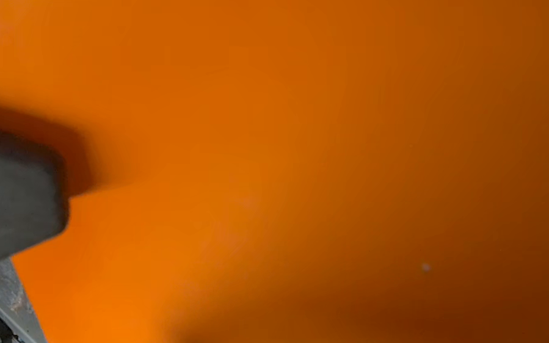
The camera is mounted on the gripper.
**Question:** In this picture, how far from the camera is the spot at pixel (26, 151) (cm)? Answer in a sentence.
**Answer:** The distance between the lens and the spot at pixel (26, 151) is 5.5 centimetres.

**Question:** how far is the spot at pixel (34, 336) from the spot at pixel (46, 212) in real life
Report lengths in cm. Answer in a sentence.
**Answer:** The direct distance between the spot at pixel (46, 212) and the spot at pixel (34, 336) works out to 29.1 centimetres.

**Question:** How far into the scene is the spot at pixel (206, 145), counting from the camera (cm)? Answer in a sentence.
**Answer:** From the lens, the spot at pixel (206, 145) is about 6.5 centimetres away.

**Question:** Which object lies further away from the lens, the spot at pixel (486, 81) or the spot at pixel (34, 336)? Answer in a sentence.
**Answer:** Between the spot at pixel (34, 336) and the spot at pixel (486, 81), the one that lies farther from the camera is the spot at pixel (34, 336).

**Question:** Tell me how far into the scene the spot at pixel (13, 163) sits, measured from the camera. Report lengths in cm. Answer in a sentence.
**Answer:** The depth at the spot at pixel (13, 163) is 5.5 centimetres.

